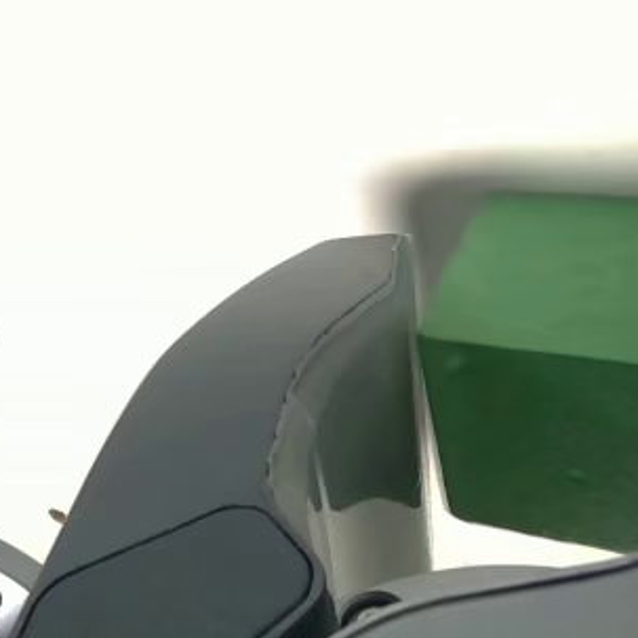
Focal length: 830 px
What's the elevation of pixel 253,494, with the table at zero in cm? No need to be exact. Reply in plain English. Its height is 8 cm.
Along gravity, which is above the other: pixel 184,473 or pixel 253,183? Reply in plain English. Pixel 184,473 is higher.
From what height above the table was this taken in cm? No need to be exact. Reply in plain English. The camera is at 12 cm.
